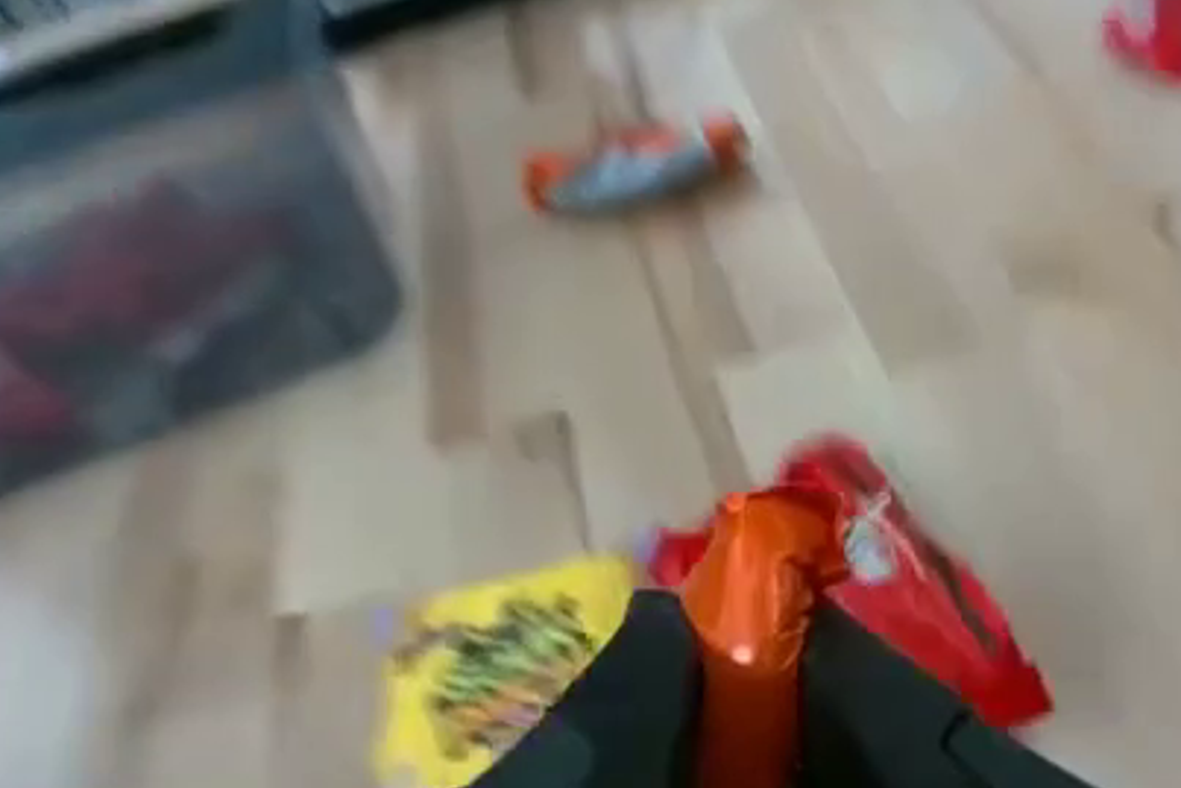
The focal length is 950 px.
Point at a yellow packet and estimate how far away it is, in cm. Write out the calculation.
Position in the image: (505, 634)
Endpoints: (376, 766), (585, 557)
Size in the image = √((585 - 376)² + (766 - 557)²) = 296 px
Physical size ≈ 6.6 cm
Distance = focal length · physical size / size in the image = 950 · 6.6 / 296 = 21.2 cm
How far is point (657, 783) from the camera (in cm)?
6.4
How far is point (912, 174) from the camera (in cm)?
30.7
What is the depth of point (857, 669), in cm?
8.4
